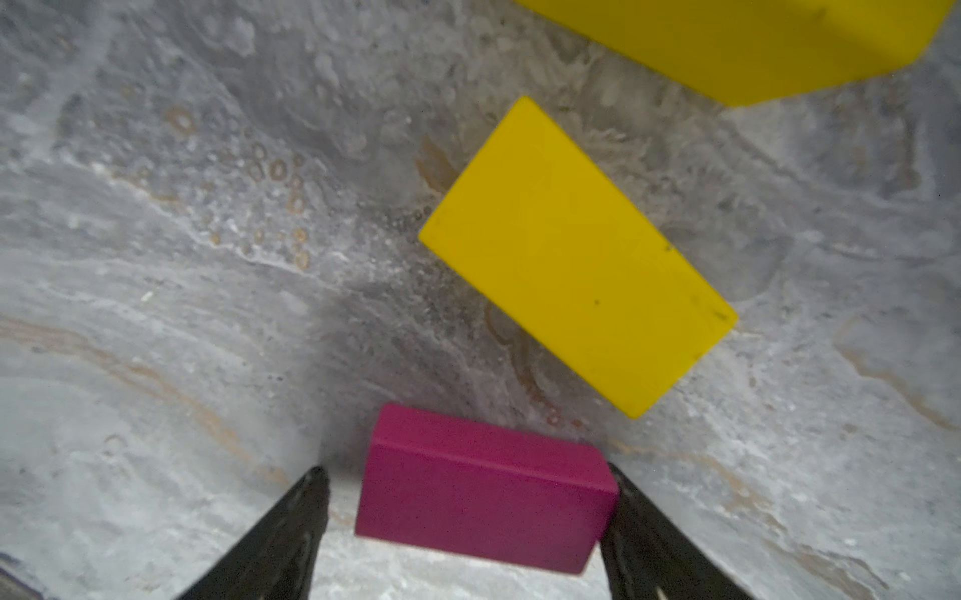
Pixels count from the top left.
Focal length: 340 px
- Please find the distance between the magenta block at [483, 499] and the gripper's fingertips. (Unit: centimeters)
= 1.4
